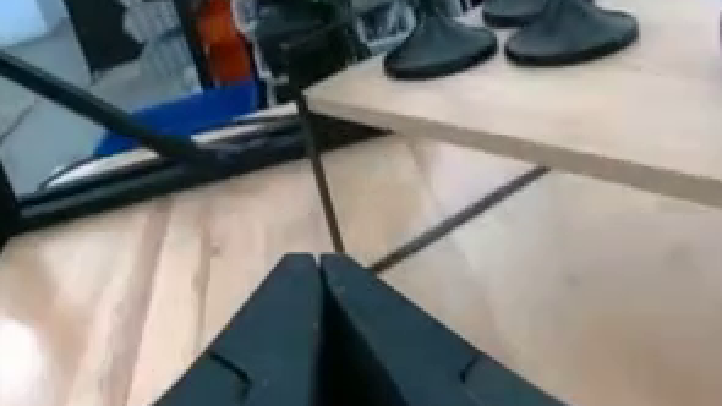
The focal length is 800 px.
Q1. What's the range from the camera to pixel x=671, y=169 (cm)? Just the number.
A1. 30.3

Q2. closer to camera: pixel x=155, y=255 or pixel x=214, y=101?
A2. pixel x=155, y=255

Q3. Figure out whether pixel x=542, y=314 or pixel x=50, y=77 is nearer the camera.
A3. pixel x=542, y=314

